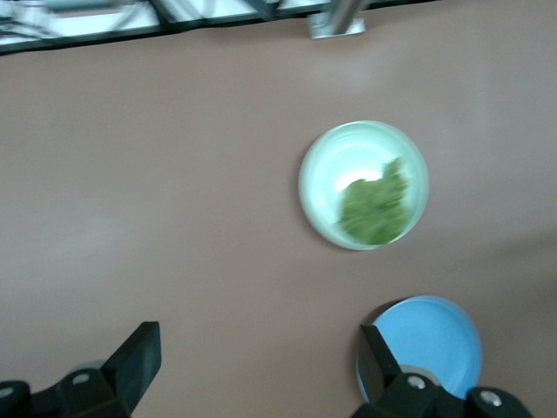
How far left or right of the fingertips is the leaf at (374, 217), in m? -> Right 0.157m.
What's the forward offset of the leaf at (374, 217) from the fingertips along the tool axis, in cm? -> Approx. 37.2cm.
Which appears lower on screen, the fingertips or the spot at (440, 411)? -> The spot at (440, 411).
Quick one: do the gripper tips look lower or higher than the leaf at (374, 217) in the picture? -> Lower.
